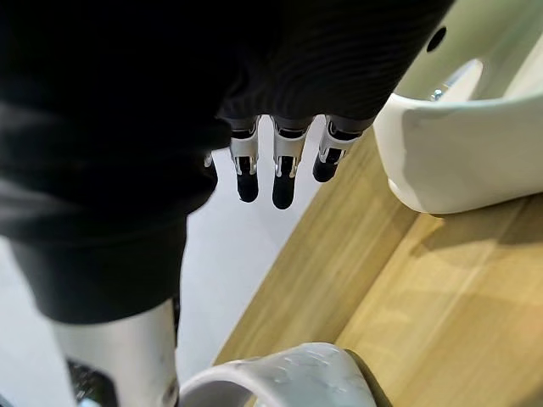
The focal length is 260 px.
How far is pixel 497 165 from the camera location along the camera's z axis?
108 mm

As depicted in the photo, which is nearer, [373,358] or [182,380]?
[373,358]

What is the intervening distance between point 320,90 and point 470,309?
11.9 centimetres

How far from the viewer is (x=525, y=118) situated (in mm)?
91

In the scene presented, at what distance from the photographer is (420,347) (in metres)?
0.118

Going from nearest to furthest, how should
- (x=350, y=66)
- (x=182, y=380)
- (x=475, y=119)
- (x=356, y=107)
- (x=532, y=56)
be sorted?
(x=350, y=66)
(x=356, y=107)
(x=475, y=119)
(x=532, y=56)
(x=182, y=380)

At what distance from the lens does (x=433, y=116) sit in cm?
10.6

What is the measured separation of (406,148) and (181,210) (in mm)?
119

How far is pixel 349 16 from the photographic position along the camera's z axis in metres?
0.040

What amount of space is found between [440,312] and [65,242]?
0.480 feet

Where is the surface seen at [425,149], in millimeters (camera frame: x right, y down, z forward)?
(75, -30, 120)

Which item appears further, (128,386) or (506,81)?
(506,81)

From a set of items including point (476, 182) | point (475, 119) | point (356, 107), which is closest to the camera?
point (356, 107)

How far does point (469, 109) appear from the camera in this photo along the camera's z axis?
0.095m

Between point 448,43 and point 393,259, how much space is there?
0.147 m

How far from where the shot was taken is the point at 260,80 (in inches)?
2.13

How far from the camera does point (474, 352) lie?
0.103m

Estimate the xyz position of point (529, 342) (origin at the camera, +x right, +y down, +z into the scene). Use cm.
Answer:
(9.5, 4.6, 8.9)

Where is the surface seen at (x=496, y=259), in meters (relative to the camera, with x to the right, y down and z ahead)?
(0.106, 0.020, 0.116)

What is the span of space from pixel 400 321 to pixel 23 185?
0.150m

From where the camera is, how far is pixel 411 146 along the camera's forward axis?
4.86 inches

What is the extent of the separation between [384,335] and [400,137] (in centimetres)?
10.0
